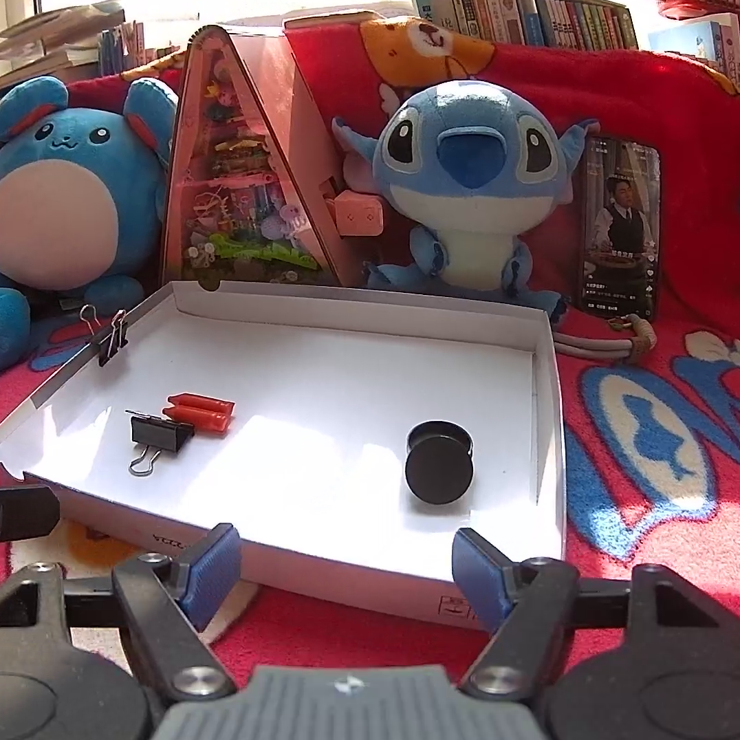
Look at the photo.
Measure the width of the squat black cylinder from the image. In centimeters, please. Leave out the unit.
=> 3.2
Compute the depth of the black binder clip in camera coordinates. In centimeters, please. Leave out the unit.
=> 27.5
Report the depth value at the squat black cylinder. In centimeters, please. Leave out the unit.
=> 24.1
